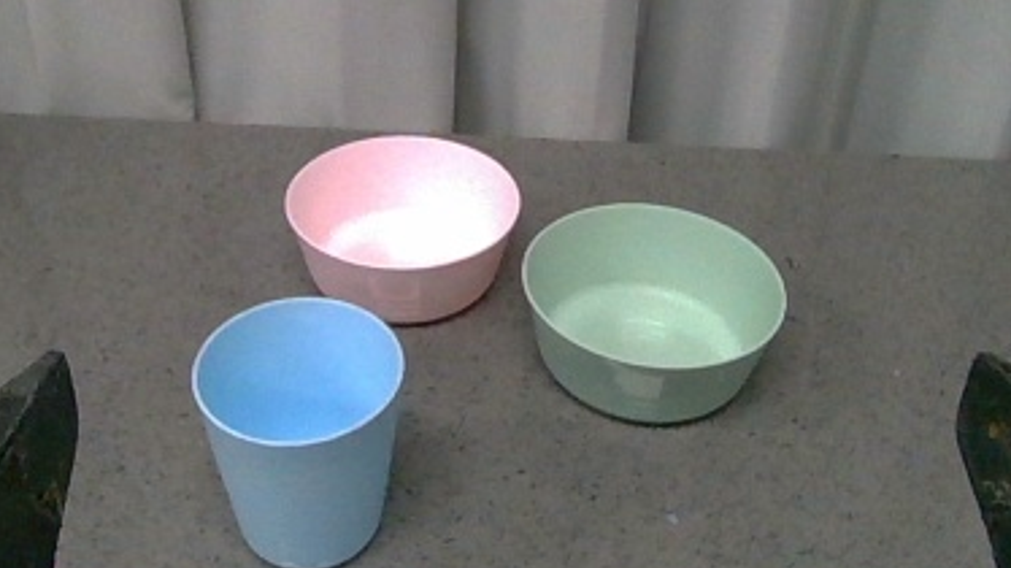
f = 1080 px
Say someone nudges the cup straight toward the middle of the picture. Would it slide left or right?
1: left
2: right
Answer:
2: right
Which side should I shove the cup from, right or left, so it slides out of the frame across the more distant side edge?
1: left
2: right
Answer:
1: left
